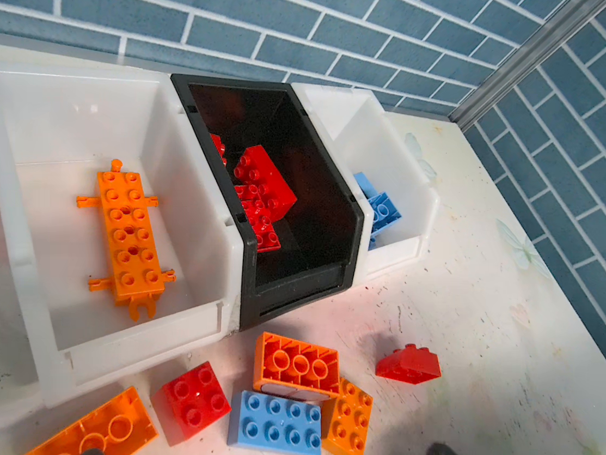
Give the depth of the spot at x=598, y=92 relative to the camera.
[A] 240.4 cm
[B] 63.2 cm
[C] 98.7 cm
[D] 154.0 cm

[B]

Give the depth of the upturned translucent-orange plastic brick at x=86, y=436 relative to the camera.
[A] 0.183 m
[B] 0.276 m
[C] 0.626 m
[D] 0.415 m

[A]

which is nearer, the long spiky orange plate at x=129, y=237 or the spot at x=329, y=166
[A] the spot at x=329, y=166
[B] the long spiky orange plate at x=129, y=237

[B]

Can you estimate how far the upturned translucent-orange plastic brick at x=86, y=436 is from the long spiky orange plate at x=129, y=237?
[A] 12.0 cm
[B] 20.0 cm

[A]

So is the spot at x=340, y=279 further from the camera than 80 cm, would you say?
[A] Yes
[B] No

[B]

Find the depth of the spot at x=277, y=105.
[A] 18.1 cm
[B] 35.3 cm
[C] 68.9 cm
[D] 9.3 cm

[B]

